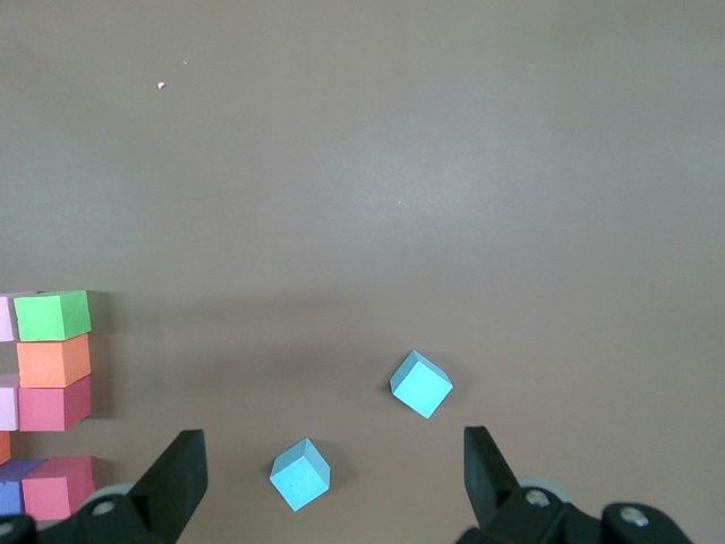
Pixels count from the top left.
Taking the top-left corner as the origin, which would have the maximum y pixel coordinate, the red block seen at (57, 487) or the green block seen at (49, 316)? The red block
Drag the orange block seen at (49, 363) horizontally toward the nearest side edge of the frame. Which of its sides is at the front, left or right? Left
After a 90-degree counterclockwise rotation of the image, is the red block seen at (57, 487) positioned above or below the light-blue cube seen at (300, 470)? Below
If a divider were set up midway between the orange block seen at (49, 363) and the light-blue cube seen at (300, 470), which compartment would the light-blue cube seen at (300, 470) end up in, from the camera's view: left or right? Right
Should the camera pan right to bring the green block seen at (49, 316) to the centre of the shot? No
